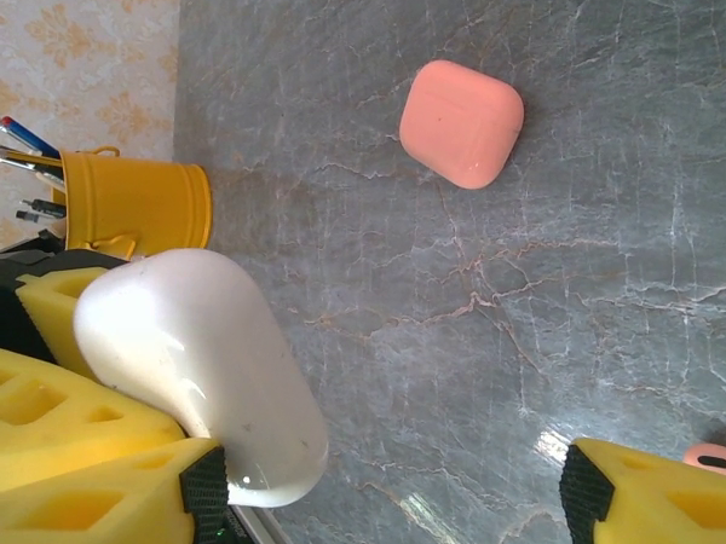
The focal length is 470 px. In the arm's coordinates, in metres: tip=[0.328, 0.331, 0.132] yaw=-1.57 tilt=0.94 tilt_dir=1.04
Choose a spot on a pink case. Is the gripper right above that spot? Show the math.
Pink case: at (464, 117)
Spot straight below the gripper: (636, 375)
Gap right in the picture ~ -0.059 m
Gap up in the picture ~ 0.099 m
Picture right, in the arm's axes = (cos(yaw), sin(yaw)) = (cos(-1.57), sin(-1.57)) = (0.001, -1.000)
Picture up, in the arm's axes = (-sin(yaw), cos(yaw)) = (1.000, 0.001)
Move = gap right * picture right + gap up * picture up = -0.059 * (0.001, -1.000) + 0.099 * (1.000, 0.001) = (0.099, 0.059) m
Target = tip + move = (0.328, 0.331) + (0.099, 0.059) = (0.427, 0.390) m
Distance to move = sqrt(0.099**2 + 0.059**2) = 0.115 m
Lined up (within 0.02 m)? 0.115 >= 0.02, so no
